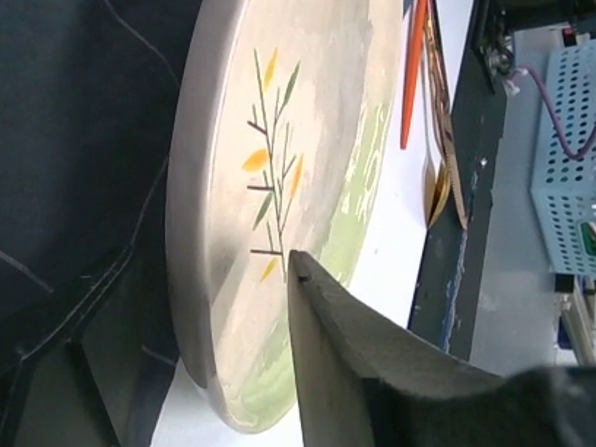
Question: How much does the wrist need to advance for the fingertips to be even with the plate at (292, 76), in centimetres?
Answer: 5.5 cm

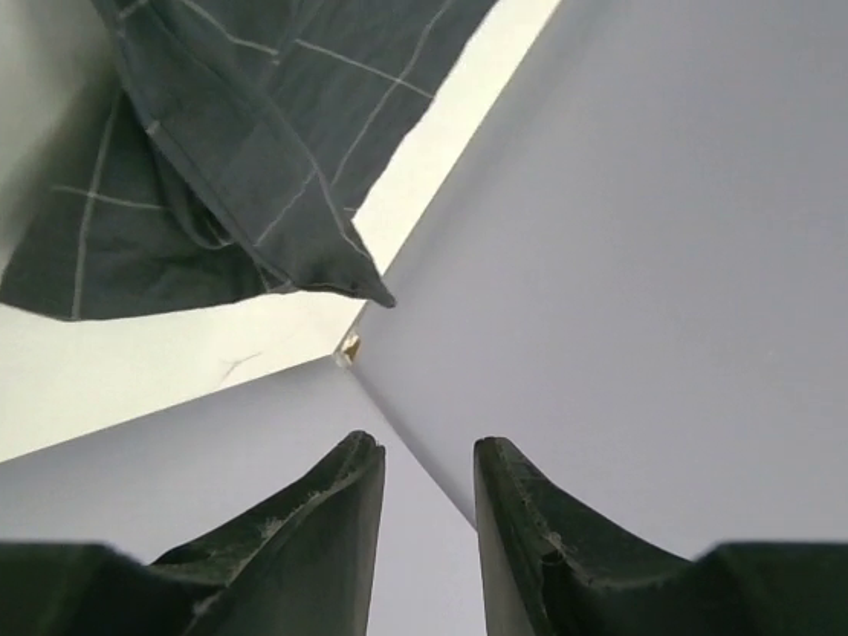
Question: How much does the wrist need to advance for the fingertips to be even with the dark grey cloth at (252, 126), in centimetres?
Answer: 10.7 cm

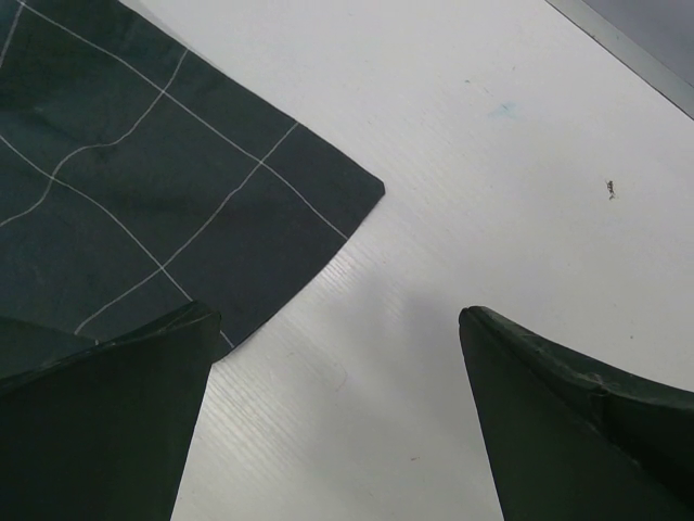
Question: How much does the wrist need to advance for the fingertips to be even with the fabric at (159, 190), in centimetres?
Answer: 12.4 cm

